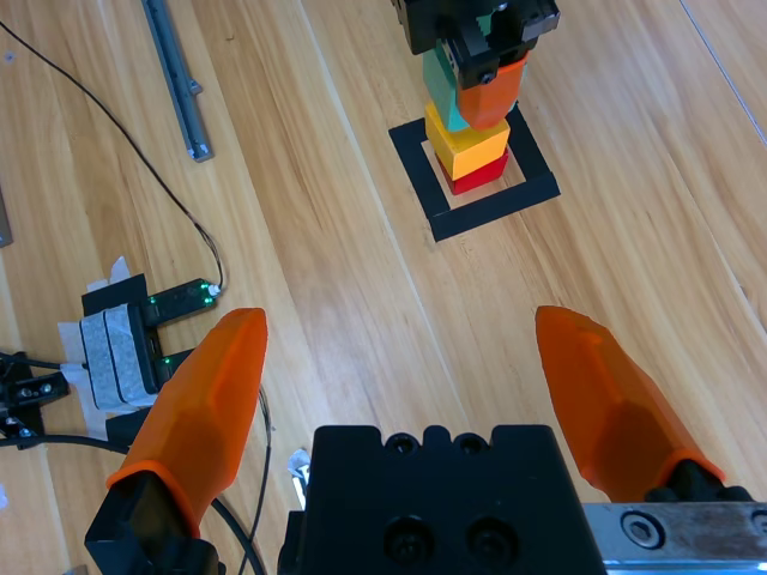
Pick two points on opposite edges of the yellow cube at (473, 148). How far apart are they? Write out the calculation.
Actual span ≈ 5.0 cm
Edges: (428, 137), (500, 155)
Apparent span = √((500 − 428)² + (155 − 137)²) = 74 px
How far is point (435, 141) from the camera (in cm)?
31.9
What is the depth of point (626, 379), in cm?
10.3
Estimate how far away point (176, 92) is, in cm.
38.9
